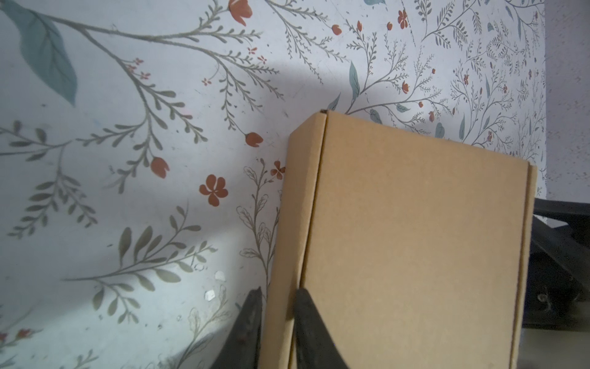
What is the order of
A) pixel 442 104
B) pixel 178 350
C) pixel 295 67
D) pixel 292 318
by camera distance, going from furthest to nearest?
1. pixel 442 104
2. pixel 295 67
3. pixel 178 350
4. pixel 292 318

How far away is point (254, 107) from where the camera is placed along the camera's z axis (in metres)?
0.130

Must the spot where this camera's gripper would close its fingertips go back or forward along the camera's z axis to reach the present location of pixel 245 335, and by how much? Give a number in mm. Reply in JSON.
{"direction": "back", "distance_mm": 28}

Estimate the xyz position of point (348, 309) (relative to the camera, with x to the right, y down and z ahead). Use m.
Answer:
(0.034, 0.059, 0.103)

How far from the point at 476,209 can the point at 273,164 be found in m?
0.128

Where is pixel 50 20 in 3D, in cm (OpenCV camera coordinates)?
(-9.7, -6.4, 8.7)

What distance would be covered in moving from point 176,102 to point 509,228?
8.41 inches

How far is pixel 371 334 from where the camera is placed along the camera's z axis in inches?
4.21

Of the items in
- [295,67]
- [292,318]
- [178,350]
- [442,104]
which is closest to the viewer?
[292,318]

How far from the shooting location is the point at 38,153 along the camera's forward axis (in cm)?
8.7

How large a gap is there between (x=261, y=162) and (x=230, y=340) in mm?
90

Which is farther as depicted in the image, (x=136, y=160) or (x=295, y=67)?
(x=295, y=67)

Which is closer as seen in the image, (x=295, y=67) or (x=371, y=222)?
(x=371, y=222)

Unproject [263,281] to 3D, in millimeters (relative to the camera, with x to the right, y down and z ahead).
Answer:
(-11, 61, 137)

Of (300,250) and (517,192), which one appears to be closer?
(300,250)

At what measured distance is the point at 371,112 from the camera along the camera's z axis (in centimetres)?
17.9

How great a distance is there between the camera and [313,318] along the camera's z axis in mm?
74

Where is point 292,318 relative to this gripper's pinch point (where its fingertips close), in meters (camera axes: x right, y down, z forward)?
(0.005, 0.008, 0.000)

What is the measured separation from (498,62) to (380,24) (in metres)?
0.254

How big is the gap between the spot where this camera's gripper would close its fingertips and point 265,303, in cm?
5.0

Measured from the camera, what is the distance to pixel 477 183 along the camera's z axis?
0.416 ft

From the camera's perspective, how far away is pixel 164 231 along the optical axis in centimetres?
11.0

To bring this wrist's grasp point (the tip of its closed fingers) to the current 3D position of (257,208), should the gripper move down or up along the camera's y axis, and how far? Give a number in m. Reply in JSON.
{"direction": "up", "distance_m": 0.034}

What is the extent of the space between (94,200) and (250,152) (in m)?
0.080

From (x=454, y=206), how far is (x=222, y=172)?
0.140 meters

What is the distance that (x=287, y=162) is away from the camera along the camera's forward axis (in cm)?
13.8

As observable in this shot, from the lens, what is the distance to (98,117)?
0.095 metres
